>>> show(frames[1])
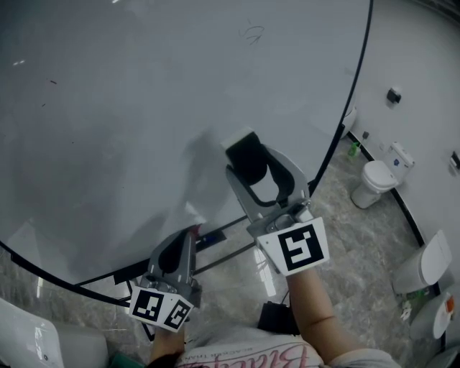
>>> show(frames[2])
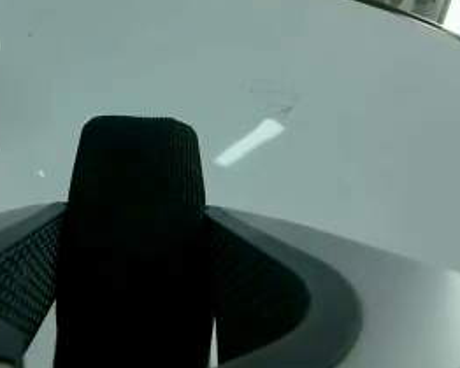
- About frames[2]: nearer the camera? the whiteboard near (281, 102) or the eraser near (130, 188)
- The eraser.
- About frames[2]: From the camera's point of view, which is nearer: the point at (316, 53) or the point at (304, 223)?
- The point at (304, 223).
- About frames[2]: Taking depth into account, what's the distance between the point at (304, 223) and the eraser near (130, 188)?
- 166 millimetres.
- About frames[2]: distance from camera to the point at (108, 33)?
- 251 millimetres.
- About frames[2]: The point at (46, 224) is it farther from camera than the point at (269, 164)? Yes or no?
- No.
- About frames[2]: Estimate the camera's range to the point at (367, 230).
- 245 millimetres.
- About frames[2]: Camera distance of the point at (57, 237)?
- 95 millimetres.
